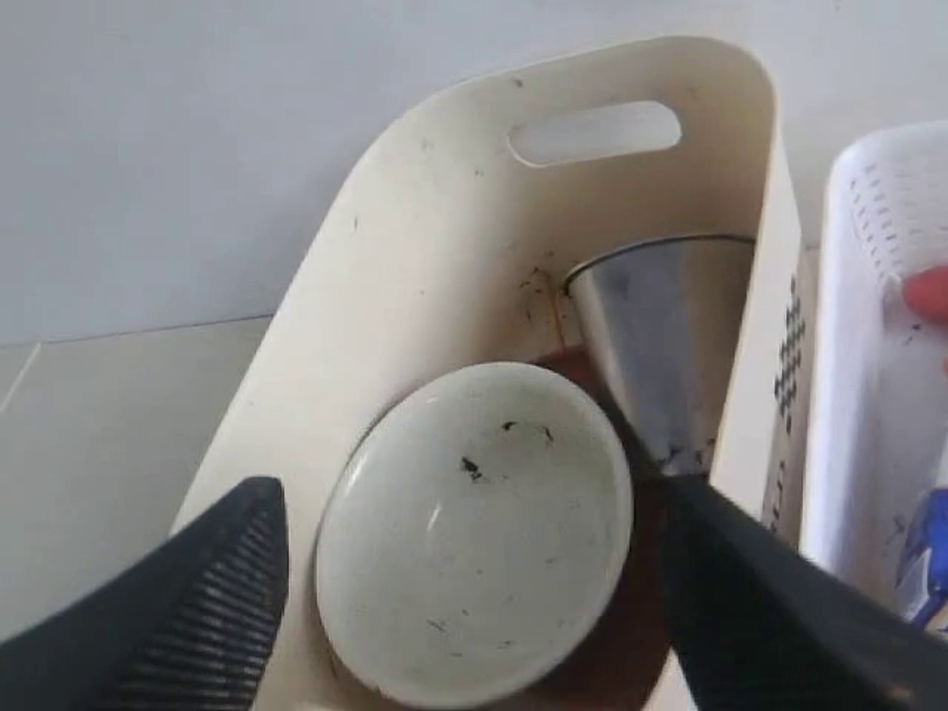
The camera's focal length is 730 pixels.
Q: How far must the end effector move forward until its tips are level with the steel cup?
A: approximately 13.9 cm
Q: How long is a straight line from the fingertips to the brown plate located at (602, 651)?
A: approximately 16.1 cm
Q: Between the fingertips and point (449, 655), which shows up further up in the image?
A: the fingertips
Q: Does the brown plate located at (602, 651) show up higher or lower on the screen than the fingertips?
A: lower
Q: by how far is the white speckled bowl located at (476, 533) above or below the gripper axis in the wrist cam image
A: down by 11.7 cm
